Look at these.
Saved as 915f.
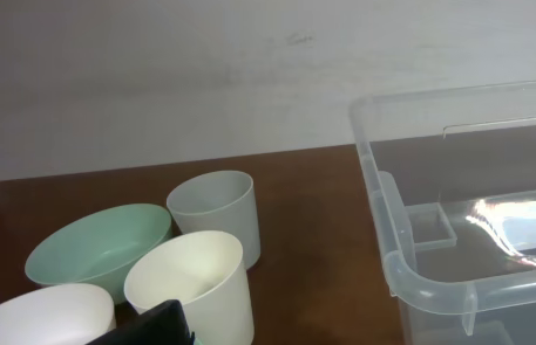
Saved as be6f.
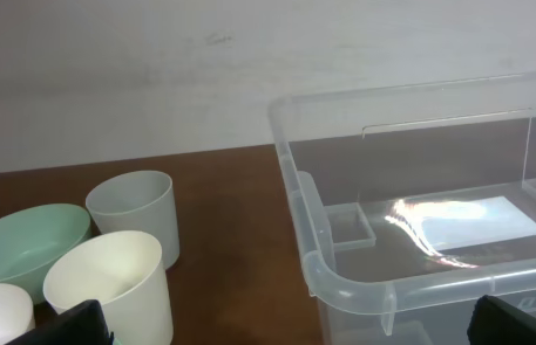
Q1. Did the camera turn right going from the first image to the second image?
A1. Yes.

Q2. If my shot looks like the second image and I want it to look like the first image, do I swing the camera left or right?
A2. Left.

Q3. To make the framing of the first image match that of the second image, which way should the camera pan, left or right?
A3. Right.

